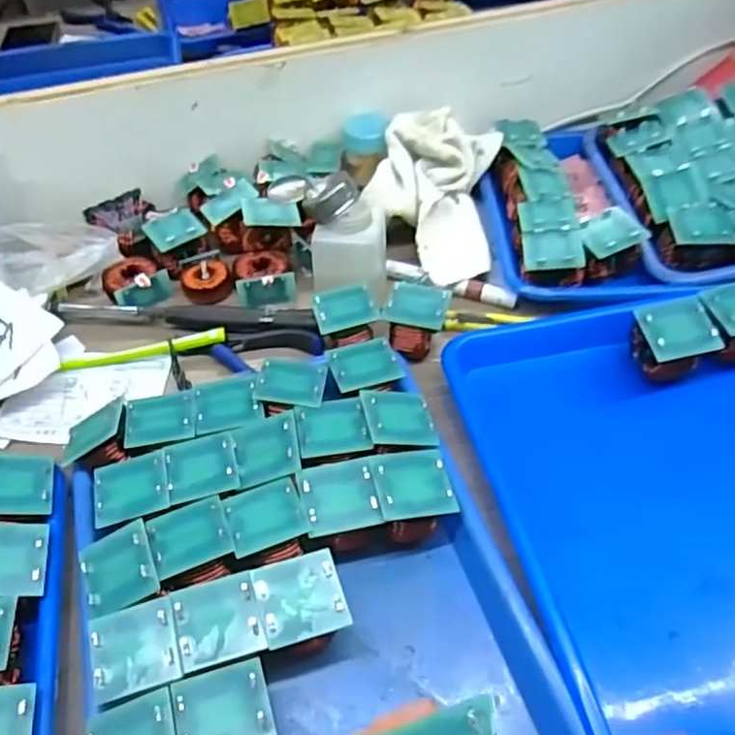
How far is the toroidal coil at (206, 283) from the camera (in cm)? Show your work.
Edges: (179, 280), (232, 280)
Real span ≈ 4.8 cm
Span in the image = 232 - 179 = 53 px
Focal length ≈ 630 px
Distance = focal length · real span / span in the image = 630 · 4.8 / 53 = 57.1 cm
